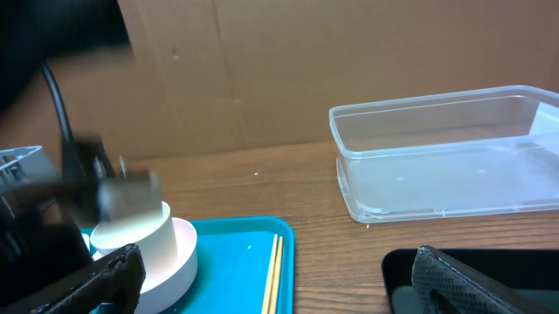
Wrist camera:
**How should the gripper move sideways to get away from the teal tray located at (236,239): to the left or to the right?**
right

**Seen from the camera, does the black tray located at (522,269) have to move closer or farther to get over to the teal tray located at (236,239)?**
farther

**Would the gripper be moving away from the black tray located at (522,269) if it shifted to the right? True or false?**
false

